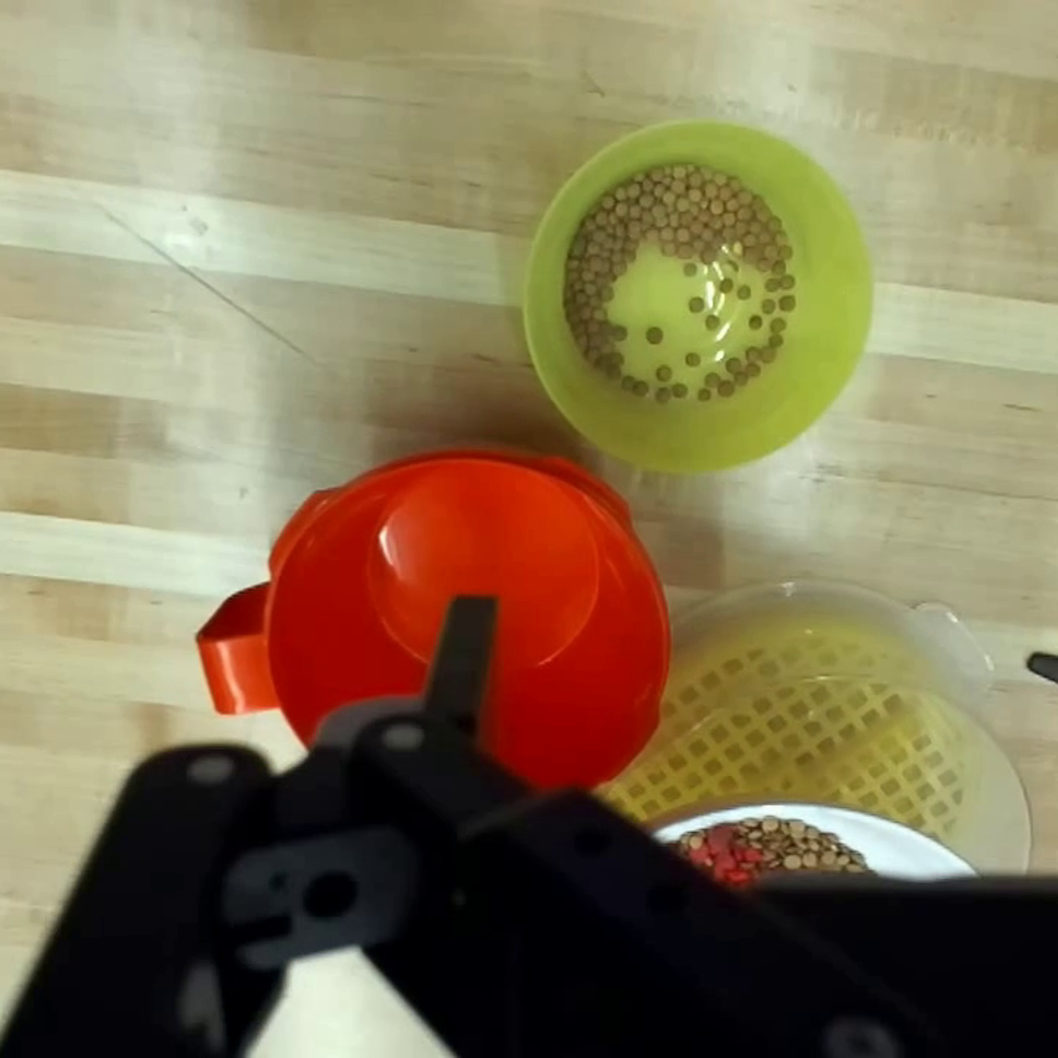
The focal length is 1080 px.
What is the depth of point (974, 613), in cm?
45.6
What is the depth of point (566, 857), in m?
0.089
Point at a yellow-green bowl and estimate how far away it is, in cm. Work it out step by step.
Pixel: (679, 435)
Edges: (697, 122), (697, 472)
Size in pixels = 472 - 122 = 350 px
Actual size ≈ 11.9 cm
Distance from the camera = focal length × actual size / size in pixels = 1080 × 11.9 / 350 = 36.7 cm
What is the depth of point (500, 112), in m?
0.389
